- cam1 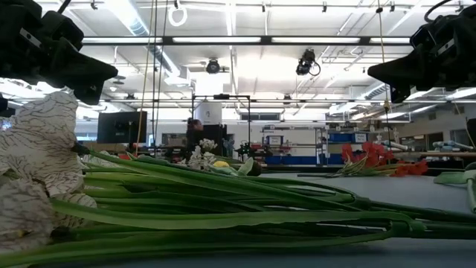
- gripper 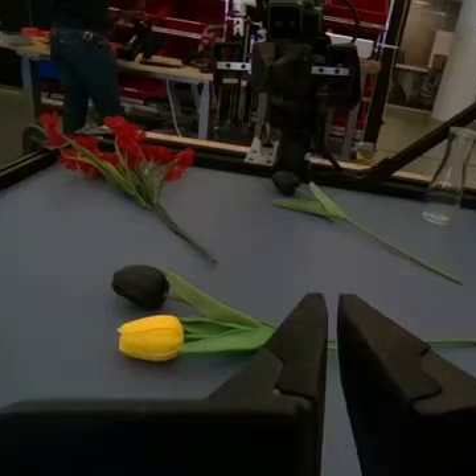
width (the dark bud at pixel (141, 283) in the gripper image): 34 mm
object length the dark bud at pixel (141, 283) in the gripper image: 49 mm
